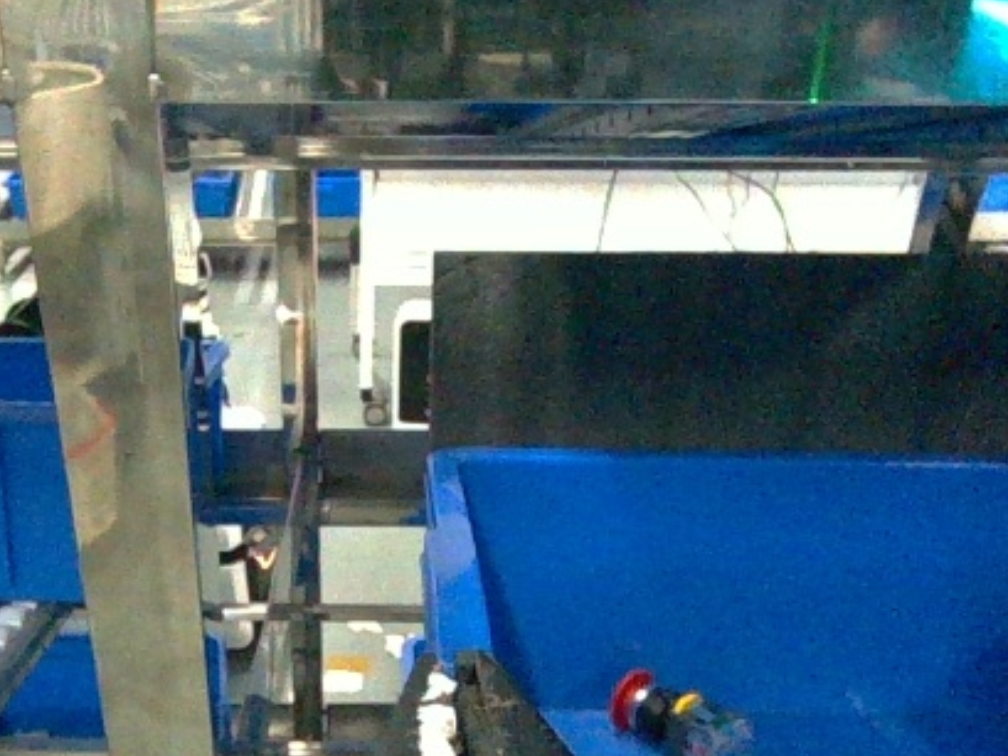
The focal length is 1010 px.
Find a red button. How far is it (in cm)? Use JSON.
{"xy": [678, 722], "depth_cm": 54.0}
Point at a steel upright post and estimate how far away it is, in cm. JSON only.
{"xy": [126, 592], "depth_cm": 30.0}
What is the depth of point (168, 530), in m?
0.29
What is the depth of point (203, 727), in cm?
32.7
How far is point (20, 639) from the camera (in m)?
0.74
